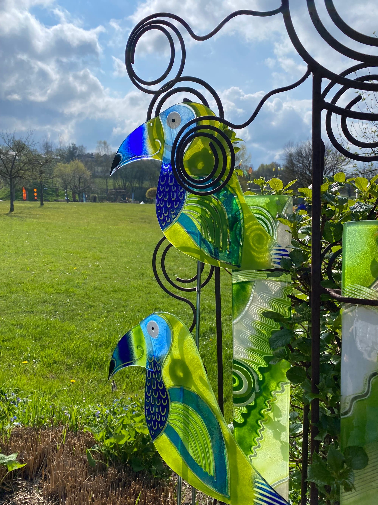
Judging by the image, how wide do you think the glass parrot sculpture at [201, 213] is? I need it in inches. Answer in JSON.
Answer:
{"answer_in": 6.6}
How far off is the spiral metal coil at [177, 278] from whoever took this picture? I need it in inches. Answer in JSON.
Answer:
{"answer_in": 53.3}
how far the glass parrot sculpture at [201, 213] from the spiral metal coil at [177, 278]
I need it in inches. Answer in JSON.
Answer:
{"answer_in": 13.5}
The spiral metal coil at [177, 278], length end to end? I need it in inches. Answer in JSON.
Answer:
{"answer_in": 8.0}
